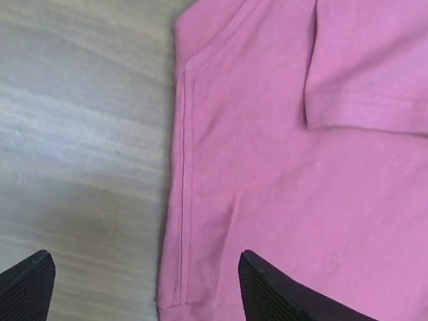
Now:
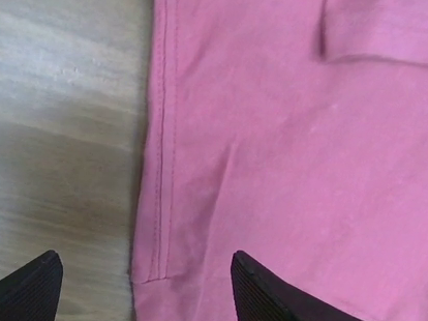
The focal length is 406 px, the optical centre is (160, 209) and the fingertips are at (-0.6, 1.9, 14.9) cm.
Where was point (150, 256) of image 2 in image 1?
[173, 285]
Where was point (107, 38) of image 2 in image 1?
[140, 118]
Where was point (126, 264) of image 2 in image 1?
[154, 293]
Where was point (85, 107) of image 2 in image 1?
[124, 168]
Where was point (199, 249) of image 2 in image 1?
[213, 279]
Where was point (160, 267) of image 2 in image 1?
[181, 294]
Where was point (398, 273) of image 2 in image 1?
[385, 304]
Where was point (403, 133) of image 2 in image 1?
[377, 184]
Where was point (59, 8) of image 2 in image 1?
[106, 98]
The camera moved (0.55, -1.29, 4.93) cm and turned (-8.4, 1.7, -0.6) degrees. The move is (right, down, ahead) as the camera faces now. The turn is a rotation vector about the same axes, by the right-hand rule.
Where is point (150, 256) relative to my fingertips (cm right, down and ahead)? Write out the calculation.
In image 1: (173, 285)
Lens distortion: small
Corrected for the turn = (173, 285) rotated by (8.4, -1.7, 0.6) degrees = (160, 225)
Shift in y = 225 − 256 = -31 px
Pixels from centre = 225 − 209 = 16 px
Depth = (focal length × move down − pixels from centre × move ahead) / shift = (406 × (-1.29) − 16 × 4.93) / (-31) = (-523.74 − 78.88) / (-31) = -602.62 / (-31) = 19.4 cm
Right of the camera = (x − centre x) × depth / focal length = (150 − 160) × 19.4 / 406 = -0.5 cm
Down from the camera = (y − centre y) × depth / focal length = (256 − 209) × 19.4 / 406 = 2.2 cm
From the fingertips = (right, down, depth) − fingertips = (-0.5, 2.2, 19.4) − (-0.6, 1.9, 14.9) = (0.1, 0.3, 4.5) cm
Between the fingers? no
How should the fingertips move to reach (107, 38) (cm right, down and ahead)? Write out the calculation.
In image 1: (140, 118)
Lens distortion: small
Corrected for the turn = (140, 118) rotated by (8.4, -1.7, 0.6) degrees = (128, 52)
Shift in x = 128 − 107 = 21 px
Pixels from centre = 128 − 160 = -32 px
Depth = (focal length × move right − pixels from centre × move ahead) / shift = (406 × 0.55 − (-32) × 4.93) / 21 = (223.3 − (-157.76)) / 21 = 381.06 / 21 = 18.1 cm
Right of the camera = (x − centre x) × depth / focal length = (107 − 160) × 18.1 / 406 = -2.4 cm
Down from the camera = (y − centre y) × depth / focal length = (38 − 209) × 18.1 / 406 = -7.6 cm
From the fingertips = (right, down, depth) − fingertips = (-2.4, -7.6, 18.1) − (-0.6, 1.9, 14.9) = (-1.8, -9.5, 3.2) cm
Between the fingers? no
